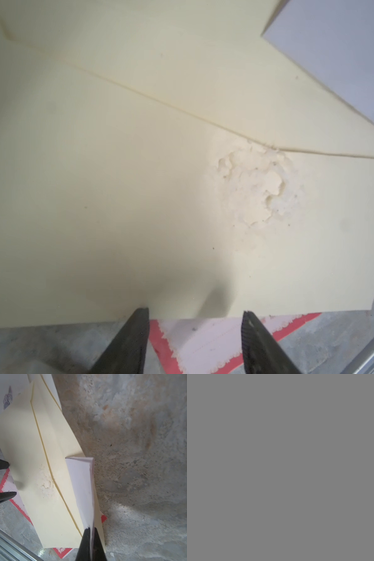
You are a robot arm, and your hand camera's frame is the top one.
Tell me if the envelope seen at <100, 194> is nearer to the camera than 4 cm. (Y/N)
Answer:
N
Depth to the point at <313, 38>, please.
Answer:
The distance from the camera to the point at <313, 38> is 8.1 cm.
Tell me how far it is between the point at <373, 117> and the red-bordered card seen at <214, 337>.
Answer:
distance from the point at <373, 117> to the red-bordered card seen at <214, 337> is roughly 13.4 cm
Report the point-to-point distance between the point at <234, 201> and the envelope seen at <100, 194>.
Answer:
Between the point at <234, 201> and the envelope seen at <100, 194>, the distance is 5.6 cm.
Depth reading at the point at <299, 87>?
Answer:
In camera coordinates, the point at <299, 87> has a depth of 8.9 cm.
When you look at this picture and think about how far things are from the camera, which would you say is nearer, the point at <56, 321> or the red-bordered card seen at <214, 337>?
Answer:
Depth-wise, of the point at <56, 321> and the red-bordered card seen at <214, 337>, the nearer is the point at <56, 321>.
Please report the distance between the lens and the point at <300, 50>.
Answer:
The image puts the point at <300, 50> at a depth of 8.3 cm.
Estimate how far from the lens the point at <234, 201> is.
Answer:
From where the picture was taken, the point at <234, 201> is about 9.3 cm away.
